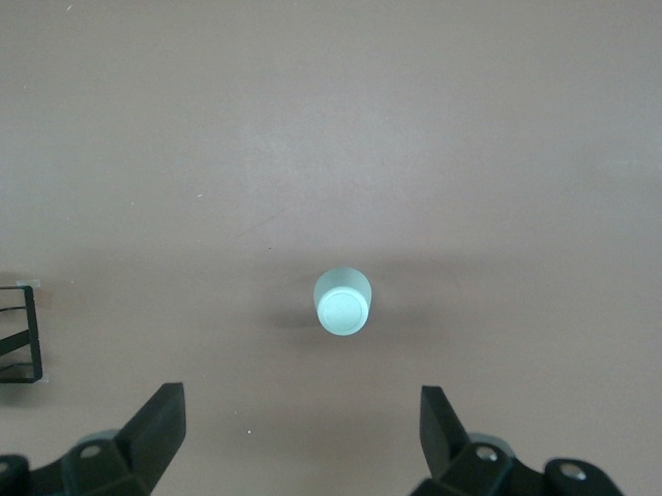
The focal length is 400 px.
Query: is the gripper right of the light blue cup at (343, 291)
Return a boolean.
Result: False
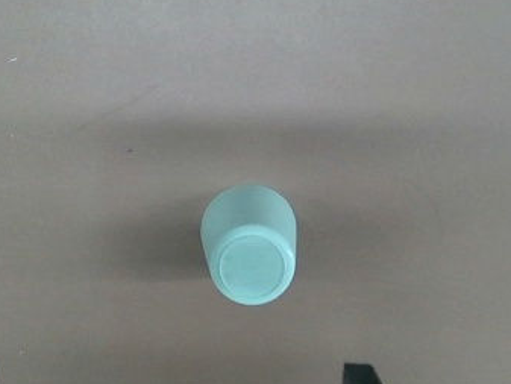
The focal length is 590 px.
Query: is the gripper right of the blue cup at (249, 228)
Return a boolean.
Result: False
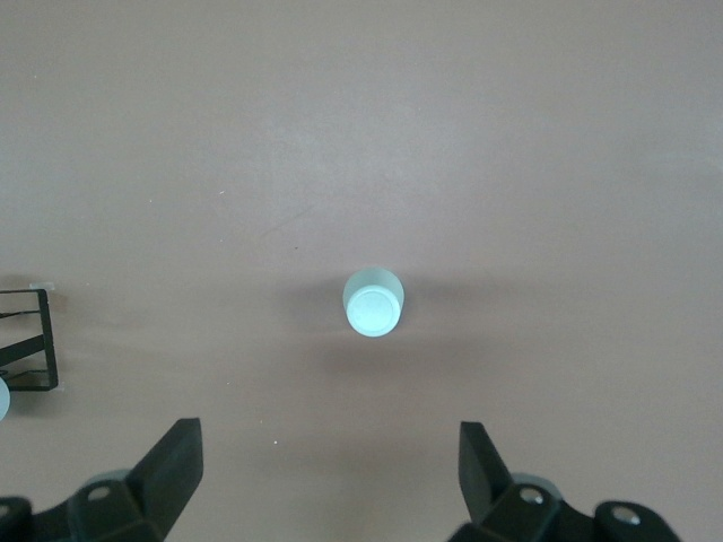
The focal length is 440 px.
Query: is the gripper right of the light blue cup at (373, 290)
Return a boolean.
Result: False
